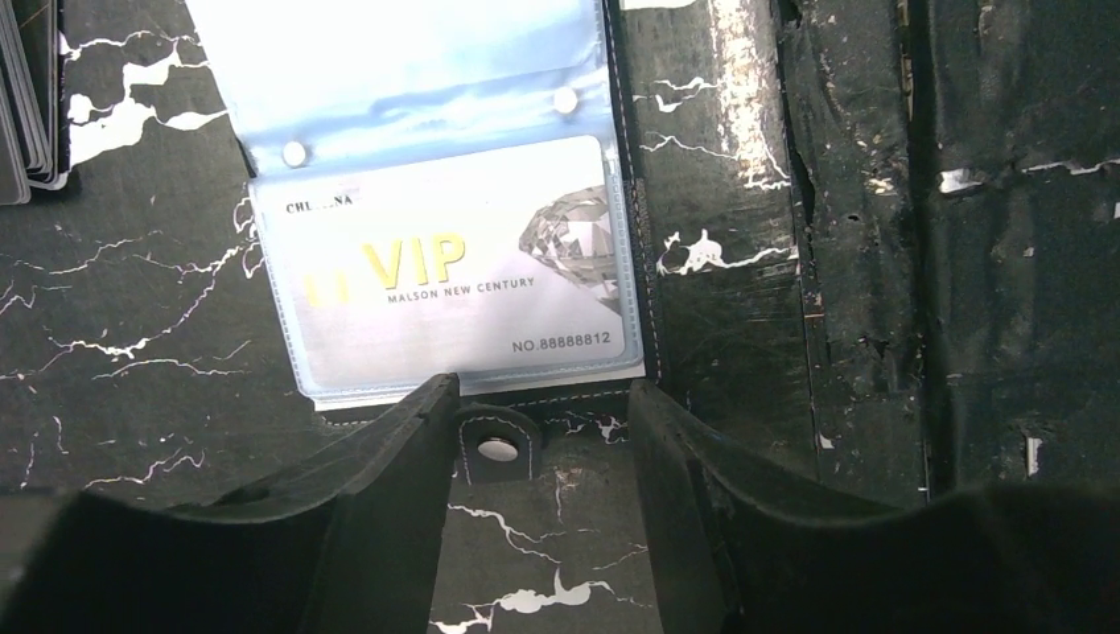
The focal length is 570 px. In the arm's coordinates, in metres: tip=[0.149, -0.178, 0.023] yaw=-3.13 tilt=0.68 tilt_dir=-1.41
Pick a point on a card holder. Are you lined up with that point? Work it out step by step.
Card holder: pixel (425, 124)
Where the gripper would land if it went straight down: (540, 389)
Offset right in the picture: about -0.027 m
Offset up in the picture: about 0.066 m
Picture right, in the arm's axes = (cos(yaw), sin(yaw)) = (cos(-3.13), sin(-3.13)) = (-1.000, -0.012)
Picture up, in the arm's axes = (-sin(yaw), cos(yaw)) = (0.012, -1.000)
Move = offset right * picture right + offset up * picture up = -0.027 * (-1.000, -0.012) + 0.066 * (0.012, -1.000) = (0.028, -0.066) m
Goal = tip + move = (0.149, -0.178) + (0.028, -0.066) = (0.177, -0.244) m
Length of the move = sqrt(0.028^2 + (-0.066)^2) = 0.072 m
Lined up (within 0.02 m)? 0.072 >= 0.02, so no
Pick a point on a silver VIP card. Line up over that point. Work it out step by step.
Silver VIP card: pixel (449, 260)
Where the gripper would land if it went straight down: (540, 389)
Offset right in the picture: about -0.023 m
Offset up in the picture: about 0.033 m
Picture right, in the arm's axes = (cos(yaw), sin(yaw)) = (cos(-3.13), sin(-3.13)) = (-1.000, -0.012)
Picture up, in the arm's axes = (-sin(yaw), cos(yaw)) = (0.012, -1.000)
Move = offset right * picture right + offset up * picture up = -0.023 * (-1.000, -0.012) + 0.033 * (0.012, -1.000) = (0.023, -0.033) m
Goal = tip + move = (0.149, -0.178) + (0.023, -0.033) = (0.172, -0.211) m
Length of the move = sqrt(0.023^2 + (-0.033)^2) = 0.040 m
Lined up already (within 0.02 m)? 0.040 >= 0.02, so no
